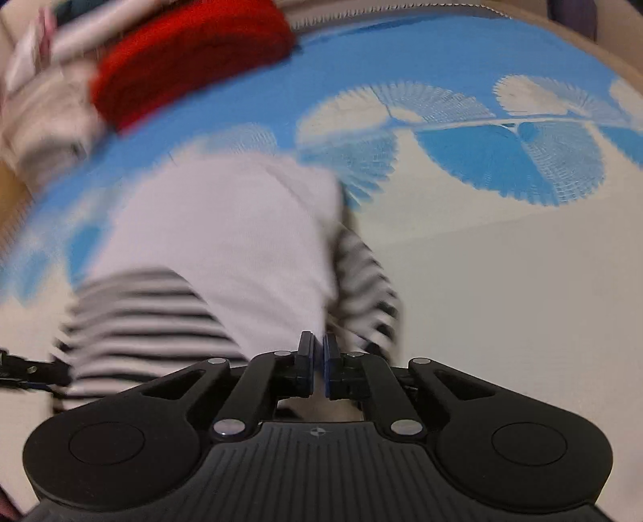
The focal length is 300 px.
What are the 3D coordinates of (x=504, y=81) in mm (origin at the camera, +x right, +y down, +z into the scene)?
(273, -278, 313)

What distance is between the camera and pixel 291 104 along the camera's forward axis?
411 mm

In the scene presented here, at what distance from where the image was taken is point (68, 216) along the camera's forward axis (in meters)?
0.471

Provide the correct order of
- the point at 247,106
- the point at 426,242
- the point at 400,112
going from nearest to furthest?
1. the point at 426,242
2. the point at 400,112
3. the point at 247,106

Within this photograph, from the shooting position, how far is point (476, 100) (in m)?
0.301

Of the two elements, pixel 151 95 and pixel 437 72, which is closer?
pixel 437 72

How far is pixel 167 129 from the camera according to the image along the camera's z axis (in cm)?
51.8

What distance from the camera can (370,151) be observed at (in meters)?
0.299

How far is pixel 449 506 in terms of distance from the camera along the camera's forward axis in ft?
0.108

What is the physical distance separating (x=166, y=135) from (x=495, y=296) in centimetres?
59.8

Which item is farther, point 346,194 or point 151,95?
point 151,95

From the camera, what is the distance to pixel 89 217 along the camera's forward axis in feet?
1.356

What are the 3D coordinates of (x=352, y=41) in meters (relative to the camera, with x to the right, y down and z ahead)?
(0.074, -0.525, 0.537)

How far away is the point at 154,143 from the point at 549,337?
66.8 cm

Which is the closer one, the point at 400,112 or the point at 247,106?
the point at 400,112

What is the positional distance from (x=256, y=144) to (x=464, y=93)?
11.45 inches

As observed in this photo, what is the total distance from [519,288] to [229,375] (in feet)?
0.659

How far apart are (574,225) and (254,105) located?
486 mm

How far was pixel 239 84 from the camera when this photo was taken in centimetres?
54.0

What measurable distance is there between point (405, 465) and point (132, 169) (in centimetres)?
59.7

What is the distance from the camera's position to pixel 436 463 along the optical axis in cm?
4.4

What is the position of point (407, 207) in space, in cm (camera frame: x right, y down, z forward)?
(7.6, -5.4, 24.9)

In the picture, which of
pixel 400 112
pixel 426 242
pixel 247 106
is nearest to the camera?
pixel 426 242
